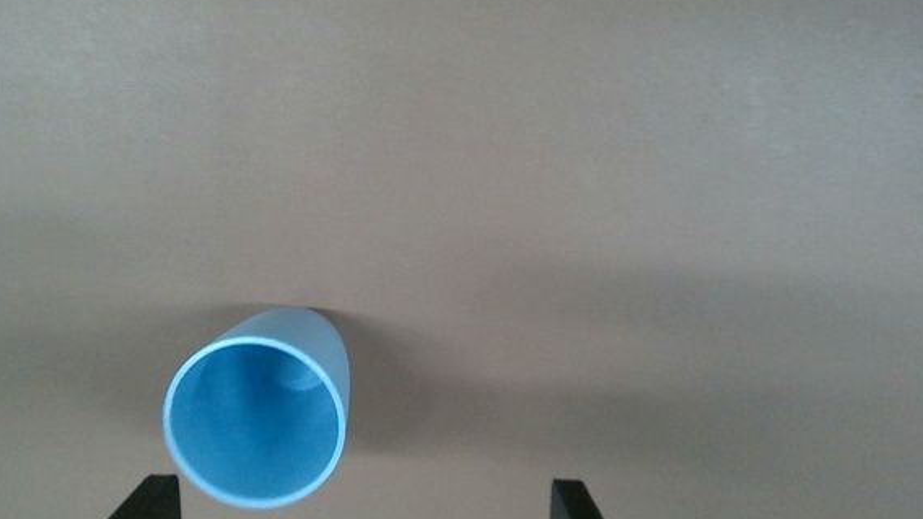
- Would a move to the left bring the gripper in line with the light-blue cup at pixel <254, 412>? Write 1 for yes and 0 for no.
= 1
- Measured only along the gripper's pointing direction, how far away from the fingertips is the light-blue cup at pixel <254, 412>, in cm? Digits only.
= 17.5
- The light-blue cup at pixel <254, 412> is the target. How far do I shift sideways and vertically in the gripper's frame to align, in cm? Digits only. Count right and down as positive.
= -7.3, 4.1
